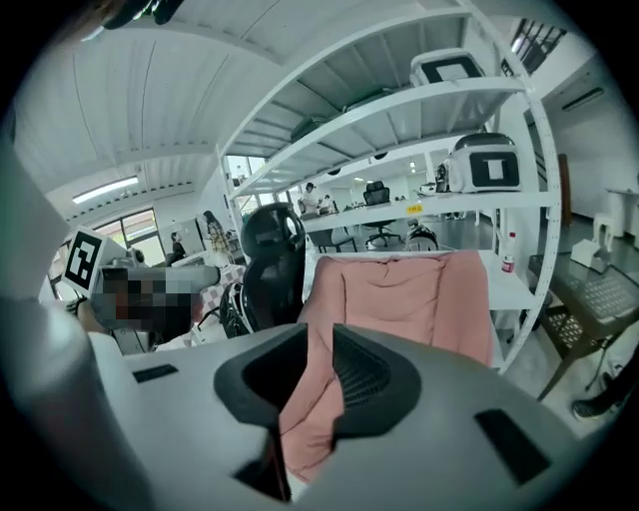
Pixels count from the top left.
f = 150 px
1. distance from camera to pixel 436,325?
Approx. 39.0 centimetres.
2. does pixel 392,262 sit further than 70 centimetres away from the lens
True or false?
False.
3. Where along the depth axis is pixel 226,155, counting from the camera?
Approx. 113.7 centimetres.
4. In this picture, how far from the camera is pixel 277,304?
Approx. 52.8 centimetres.
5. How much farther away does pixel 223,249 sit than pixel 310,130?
Approx. 223.9 centimetres.
